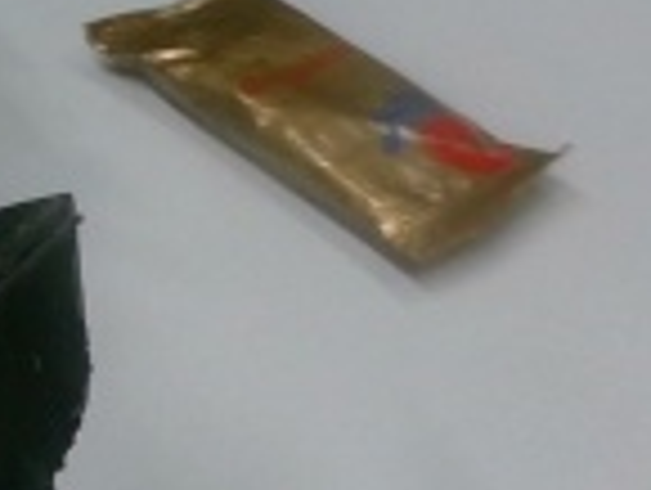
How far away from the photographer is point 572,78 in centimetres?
47.6

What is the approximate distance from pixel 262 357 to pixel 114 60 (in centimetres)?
17.9

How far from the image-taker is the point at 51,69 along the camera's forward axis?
434mm

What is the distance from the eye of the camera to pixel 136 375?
0.30 meters

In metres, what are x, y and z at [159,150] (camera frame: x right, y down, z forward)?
(-0.066, -0.038, 0.397)

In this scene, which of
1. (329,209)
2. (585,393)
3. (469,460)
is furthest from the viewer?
(329,209)

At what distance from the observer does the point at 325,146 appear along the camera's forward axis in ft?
1.22

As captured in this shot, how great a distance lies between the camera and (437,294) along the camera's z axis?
34.6 cm

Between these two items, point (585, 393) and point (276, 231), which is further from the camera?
point (276, 231)

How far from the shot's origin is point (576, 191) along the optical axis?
40.2cm

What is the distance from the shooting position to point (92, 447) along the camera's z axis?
284mm

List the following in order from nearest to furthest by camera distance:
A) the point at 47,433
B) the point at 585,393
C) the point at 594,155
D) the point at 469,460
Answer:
the point at 47,433
the point at 469,460
the point at 585,393
the point at 594,155

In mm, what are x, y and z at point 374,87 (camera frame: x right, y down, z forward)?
(21, -64, 397)

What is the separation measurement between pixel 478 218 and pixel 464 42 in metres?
0.17

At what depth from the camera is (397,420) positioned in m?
0.30

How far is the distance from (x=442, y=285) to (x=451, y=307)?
0.036ft

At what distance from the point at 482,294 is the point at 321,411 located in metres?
0.08

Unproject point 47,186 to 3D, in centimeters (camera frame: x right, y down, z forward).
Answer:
(-10.3, -2.2, 37.2)

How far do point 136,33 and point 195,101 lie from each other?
55 mm

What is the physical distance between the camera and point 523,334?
334 mm

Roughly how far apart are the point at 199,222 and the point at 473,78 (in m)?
0.17

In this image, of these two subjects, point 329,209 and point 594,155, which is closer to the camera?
point 329,209

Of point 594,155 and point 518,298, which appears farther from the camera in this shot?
point 594,155
